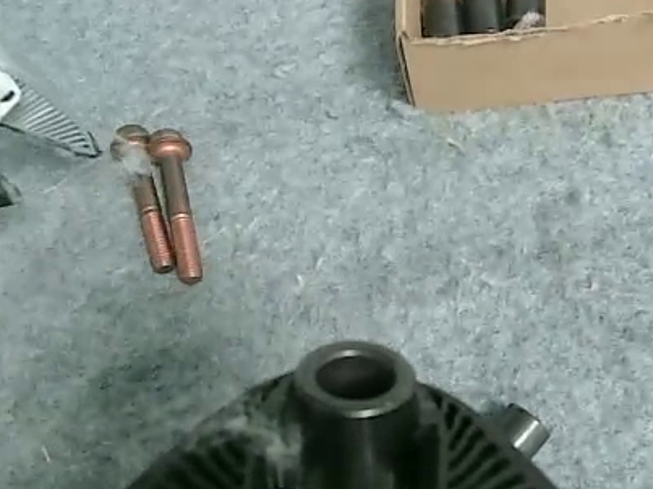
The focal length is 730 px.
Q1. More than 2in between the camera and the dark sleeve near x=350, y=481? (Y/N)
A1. Y

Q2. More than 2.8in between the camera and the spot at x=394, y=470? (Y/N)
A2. Y

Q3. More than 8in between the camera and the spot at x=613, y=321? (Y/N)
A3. Y

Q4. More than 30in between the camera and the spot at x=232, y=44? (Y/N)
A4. N

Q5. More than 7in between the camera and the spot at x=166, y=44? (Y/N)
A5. Y

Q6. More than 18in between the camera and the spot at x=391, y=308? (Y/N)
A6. N

